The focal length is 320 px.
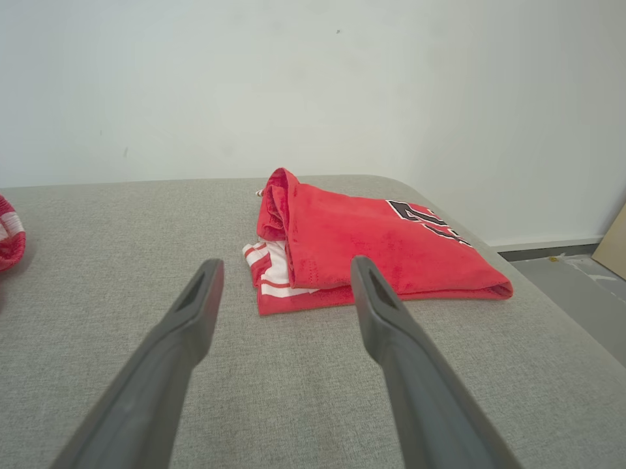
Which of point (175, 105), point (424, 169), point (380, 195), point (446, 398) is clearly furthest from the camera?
point (424, 169)

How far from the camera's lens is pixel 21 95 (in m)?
0.49

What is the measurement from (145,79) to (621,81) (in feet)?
3.25

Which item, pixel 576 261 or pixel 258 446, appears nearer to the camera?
pixel 258 446

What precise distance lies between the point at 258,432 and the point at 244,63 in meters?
0.56

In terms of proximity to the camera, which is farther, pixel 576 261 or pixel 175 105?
pixel 576 261

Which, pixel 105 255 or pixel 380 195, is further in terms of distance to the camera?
pixel 380 195

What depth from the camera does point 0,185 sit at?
53.8 cm

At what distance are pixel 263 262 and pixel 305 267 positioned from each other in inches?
1.92

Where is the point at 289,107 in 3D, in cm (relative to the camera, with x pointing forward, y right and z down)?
(60.5, -4.4, -23.3)

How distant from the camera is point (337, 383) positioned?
19.6cm

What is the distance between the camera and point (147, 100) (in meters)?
0.54

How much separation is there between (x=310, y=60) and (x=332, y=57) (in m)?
0.04

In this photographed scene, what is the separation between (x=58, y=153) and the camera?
543mm

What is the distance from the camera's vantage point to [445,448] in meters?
0.06

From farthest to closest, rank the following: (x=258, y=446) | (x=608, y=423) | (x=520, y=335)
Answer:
(x=520, y=335) > (x=608, y=423) > (x=258, y=446)

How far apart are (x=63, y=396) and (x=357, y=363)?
0.18 m

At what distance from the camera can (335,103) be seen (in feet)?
2.04

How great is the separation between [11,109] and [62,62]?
0.12 meters

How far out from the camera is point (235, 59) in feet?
1.81

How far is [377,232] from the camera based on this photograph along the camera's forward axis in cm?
28.3

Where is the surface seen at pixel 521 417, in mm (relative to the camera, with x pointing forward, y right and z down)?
(191, 129, 114)

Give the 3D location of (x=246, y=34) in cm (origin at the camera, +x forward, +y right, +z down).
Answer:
(54.0, -10.9, -32.8)
